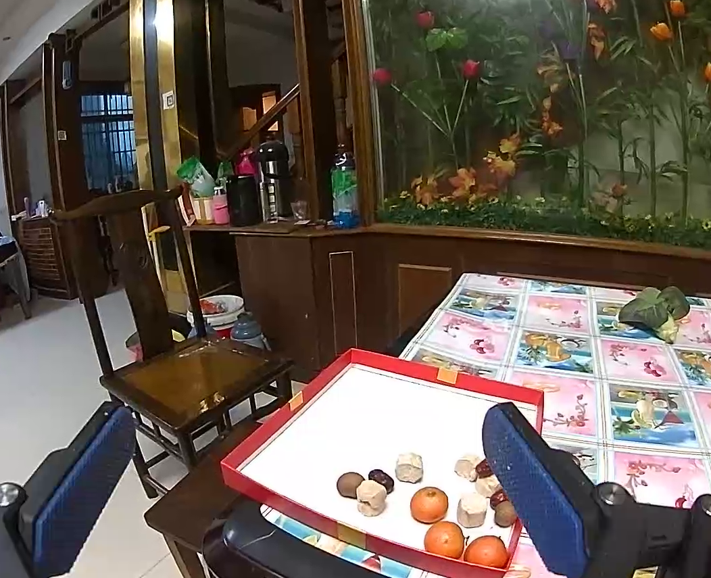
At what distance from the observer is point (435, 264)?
1.65 m

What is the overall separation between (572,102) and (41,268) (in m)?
4.39

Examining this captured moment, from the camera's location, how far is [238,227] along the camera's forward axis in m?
1.86

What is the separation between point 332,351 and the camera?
188.8cm

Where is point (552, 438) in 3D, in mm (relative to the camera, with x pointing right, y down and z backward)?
(224, 165, -408)

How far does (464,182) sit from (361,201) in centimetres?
43.6

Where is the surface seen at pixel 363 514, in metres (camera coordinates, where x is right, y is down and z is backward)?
(0.011, 0.191, -0.318)

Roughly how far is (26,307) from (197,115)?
239.2 cm

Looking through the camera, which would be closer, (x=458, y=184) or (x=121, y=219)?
(x=121, y=219)

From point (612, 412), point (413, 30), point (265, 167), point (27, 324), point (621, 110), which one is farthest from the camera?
point (27, 324)

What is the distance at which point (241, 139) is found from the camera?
7.071ft

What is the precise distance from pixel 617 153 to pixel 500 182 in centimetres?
50.1

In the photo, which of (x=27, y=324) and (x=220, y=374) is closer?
(x=220, y=374)

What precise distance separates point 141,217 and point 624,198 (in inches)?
66.98

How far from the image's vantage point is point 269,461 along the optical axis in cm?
37.7

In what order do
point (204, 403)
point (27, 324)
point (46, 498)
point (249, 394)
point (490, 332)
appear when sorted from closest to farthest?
point (46, 498) < point (490, 332) < point (204, 403) < point (249, 394) < point (27, 324)

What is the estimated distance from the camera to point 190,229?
1972 millimetres

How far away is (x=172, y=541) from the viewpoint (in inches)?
24.76

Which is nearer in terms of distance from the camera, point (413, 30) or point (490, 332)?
point (490, 332)

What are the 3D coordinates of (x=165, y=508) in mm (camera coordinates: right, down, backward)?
(-346, 419, -650)

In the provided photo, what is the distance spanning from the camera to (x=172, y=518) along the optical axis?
62.4 centimetres

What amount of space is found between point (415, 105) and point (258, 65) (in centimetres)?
426.4

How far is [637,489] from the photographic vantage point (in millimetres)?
309
